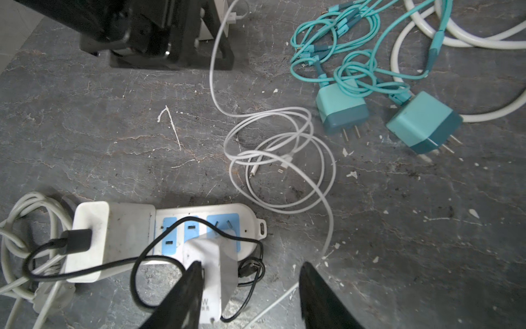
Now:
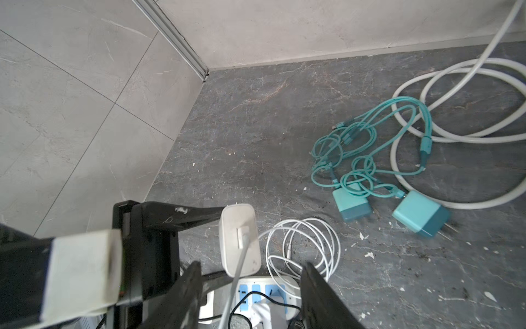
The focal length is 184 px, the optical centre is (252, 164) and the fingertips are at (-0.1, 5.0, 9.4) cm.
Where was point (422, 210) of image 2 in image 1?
[432, 114]
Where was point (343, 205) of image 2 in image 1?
[333, 107]
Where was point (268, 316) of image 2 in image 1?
[215, 251]
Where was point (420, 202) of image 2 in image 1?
[432, 105]
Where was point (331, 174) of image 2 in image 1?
[318, 69]
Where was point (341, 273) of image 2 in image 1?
[315, 198]
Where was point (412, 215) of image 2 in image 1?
[419, 120]
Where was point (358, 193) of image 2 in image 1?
[356, 90]
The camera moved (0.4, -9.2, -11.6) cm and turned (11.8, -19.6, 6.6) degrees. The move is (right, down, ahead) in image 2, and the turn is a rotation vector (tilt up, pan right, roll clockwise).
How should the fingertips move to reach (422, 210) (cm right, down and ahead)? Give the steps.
Same point in image 1: (432, 114)
Lens distortion: small
With the camera's turn undone = (432, 114) rotated by (-11.8, 19.6, -6.6) degrees = (593, 101)
Parallax in x = 593 - 422 = 171 px
Pixels from centre = 593 - 252 = 341 px
Depth = (focal length * move right - pixels from centre * move ahead) / parallax = (184 * 0.4 - 341 * (-11.6)) / 171 = (73.6 - (-3955.6)) / 171 = 4029.2 / 171 = 23.6 cm
Right of the camera ~ 21.9 cm
Down from the camera ~ 5.5 cm
From the fingertips = (right, down, depth) - fingertips = (21.9, 5.5, 23.6) - (-0.1, 5.0, 9.4) = (22.0, 0.5, 14.2) cm
Between the fingers? no
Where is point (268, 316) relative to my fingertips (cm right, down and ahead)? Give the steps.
Same point in image 1: (215, 251)
Lens distortion: small
With the camera's turn undone = (215, 251) rotated by (-11.8, 19.6, -6.6) degrees = (292, 304)
Parallax in x = 292 - 268 = 24 px
Pixels from centre = 292 - 252 = 40 px
Depth = (focal length * move right - pixels from centre * move ahead) / parallax = (184 * 0.4 - 40 * (-11.6)) / 24 = (73.6 - (-464)) / 24 = 537.6 / 24 = 22.4 cm
Right of the camera ~ 2.0 cm
Down from the camera ~ 17.3 cm
From the fingertips = (right, down, depth) - fingertips = (2.0, 17.3, 22.4) - (-0.1, 5.0, 9.4) = (2.1, 12.3, 13.0) cm
Between the fingers? no
